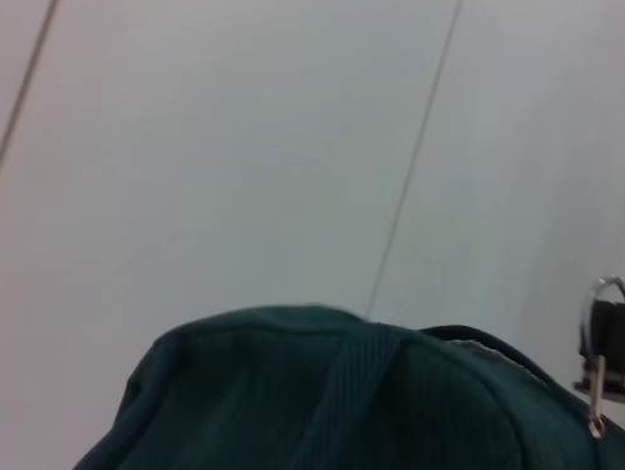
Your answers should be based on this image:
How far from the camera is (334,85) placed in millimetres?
575

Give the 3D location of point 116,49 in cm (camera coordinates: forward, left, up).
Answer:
(43.5, 11.1, 10.6)

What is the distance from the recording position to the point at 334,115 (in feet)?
1.909

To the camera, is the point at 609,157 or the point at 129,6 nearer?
the point at 129,6

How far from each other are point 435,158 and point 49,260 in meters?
0.380

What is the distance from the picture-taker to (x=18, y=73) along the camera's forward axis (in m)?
0.398

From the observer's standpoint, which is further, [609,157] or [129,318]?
[609,157]

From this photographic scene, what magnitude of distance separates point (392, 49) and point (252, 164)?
17.1cm

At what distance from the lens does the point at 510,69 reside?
76.2cm

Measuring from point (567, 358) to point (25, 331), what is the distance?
2.599 ft

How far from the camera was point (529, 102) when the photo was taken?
2.647 ft

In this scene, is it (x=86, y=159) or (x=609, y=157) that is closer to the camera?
(x=86, y=159)

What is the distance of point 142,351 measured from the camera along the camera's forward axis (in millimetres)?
494

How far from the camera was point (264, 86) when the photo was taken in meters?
0.523

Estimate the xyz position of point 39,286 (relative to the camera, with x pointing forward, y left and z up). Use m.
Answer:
(0.432, 0.153, -0.029)

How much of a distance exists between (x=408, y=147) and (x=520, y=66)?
0.198m

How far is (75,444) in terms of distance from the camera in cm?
47.1
